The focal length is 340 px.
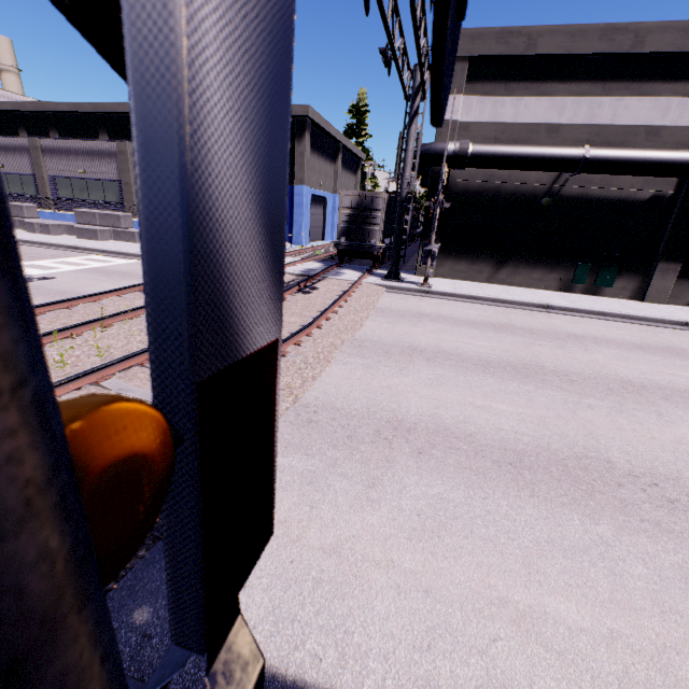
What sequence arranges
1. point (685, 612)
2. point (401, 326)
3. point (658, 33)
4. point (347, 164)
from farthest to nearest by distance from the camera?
point (347, 164)
point (658, 33)
point (401, 326)
point (685, 612)

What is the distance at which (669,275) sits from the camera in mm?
16188

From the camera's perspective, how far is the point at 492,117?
16.2 m

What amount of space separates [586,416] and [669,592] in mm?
3557

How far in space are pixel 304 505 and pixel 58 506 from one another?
13.7 ft

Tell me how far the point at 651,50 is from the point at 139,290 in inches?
863

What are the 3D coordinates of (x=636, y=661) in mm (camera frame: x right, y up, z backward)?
(2353, -2552, -2773)

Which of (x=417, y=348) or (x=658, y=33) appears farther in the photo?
(x=658, y=33)

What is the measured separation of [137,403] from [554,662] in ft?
12.8

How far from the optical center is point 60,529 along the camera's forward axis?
22cm

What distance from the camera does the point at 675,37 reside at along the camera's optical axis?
1359cm

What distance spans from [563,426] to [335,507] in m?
4.46

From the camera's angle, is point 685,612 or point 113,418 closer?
point 113,418

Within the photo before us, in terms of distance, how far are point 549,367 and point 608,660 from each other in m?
6.82

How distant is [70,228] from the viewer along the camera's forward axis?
24.3 metres

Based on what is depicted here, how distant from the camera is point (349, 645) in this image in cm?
273

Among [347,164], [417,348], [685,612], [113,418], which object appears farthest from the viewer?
[347,164]

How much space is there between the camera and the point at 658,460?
5.32 m

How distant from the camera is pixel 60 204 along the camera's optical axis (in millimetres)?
25203

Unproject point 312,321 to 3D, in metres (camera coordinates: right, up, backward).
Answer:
(-0.88, 0.64, -9.54)

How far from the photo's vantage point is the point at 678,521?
4191 millimetres

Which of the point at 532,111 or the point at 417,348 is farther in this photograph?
the point at 532,111

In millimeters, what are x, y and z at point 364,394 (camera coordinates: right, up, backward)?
(380, -954, -6566)
